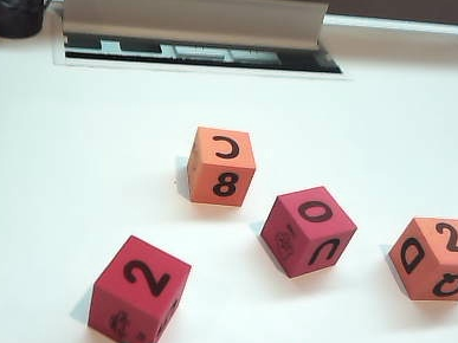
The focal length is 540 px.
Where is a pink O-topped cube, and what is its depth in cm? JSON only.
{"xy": [309, 231], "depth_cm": 42.8}
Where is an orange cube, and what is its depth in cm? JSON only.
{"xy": [221, 161], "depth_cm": 47.1}
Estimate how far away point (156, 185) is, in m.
0.504
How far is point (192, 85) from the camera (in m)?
0.645
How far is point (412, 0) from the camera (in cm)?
81.7
